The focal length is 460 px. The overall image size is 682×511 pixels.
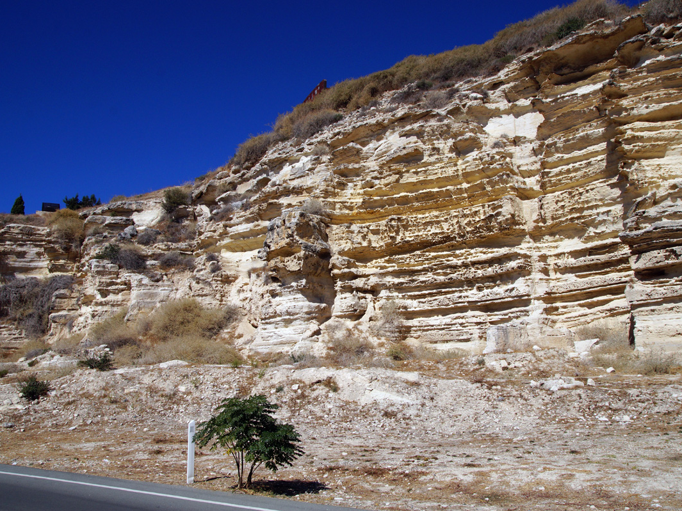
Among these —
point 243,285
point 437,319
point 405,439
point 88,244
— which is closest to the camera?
point 405,439

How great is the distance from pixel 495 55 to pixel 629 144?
28.0 ft

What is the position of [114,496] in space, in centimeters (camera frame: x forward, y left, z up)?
(514, 250, -266)

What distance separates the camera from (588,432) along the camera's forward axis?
24.7 feet

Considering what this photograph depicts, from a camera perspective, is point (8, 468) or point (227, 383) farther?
point (227, 383)

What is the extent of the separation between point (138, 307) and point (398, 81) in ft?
50.4

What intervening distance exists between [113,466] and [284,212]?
10.5 metres

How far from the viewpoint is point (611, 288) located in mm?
11879

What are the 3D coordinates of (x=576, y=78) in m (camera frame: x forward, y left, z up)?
(14.80, -7.51, 5.67)

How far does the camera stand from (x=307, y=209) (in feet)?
53.7

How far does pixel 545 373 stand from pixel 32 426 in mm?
11662

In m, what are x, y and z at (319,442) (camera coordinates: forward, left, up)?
(8.54, 0.39, -3.43)

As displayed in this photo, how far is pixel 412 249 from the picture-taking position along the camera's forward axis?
15259mm

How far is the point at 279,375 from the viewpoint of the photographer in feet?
38.6

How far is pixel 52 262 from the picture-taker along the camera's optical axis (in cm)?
2358

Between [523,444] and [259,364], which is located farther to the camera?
[259,364]

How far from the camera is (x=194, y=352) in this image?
14920 mm

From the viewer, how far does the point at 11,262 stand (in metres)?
23.1

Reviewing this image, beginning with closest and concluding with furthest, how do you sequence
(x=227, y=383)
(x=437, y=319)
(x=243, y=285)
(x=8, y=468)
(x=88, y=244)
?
(x=8, y=468), (x=227, y=383), (x=437, y=319), (x=243, y=285), (x=88, y=244)

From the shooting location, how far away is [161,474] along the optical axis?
22.1 ft

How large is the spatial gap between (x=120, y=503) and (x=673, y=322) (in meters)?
10.5

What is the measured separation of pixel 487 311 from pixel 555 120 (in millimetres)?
6272

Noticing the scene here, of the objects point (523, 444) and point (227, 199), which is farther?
point (227, 199)
